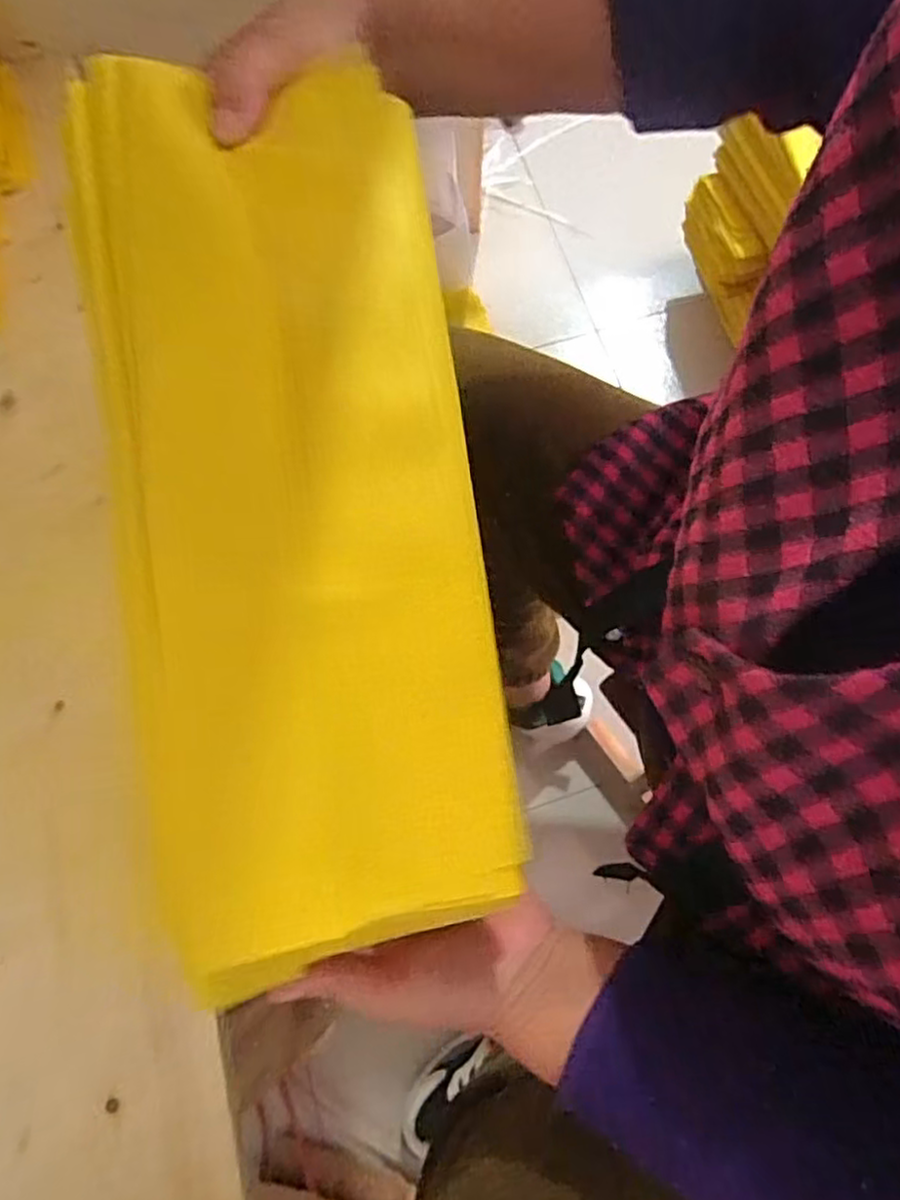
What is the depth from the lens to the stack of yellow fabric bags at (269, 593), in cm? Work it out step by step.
Edge pixels: (144, 58), (287, 985)
Physical span across the line of sight ~ 37.5 cm
Apparent span = sqrt((287 - 144)**2 + (985 - 58)**2) = 938 px
Focal length ~ 680 px
Depth = focal length * physical span / apparent span = 680 * 37.5 / 938 = 27.2 cm
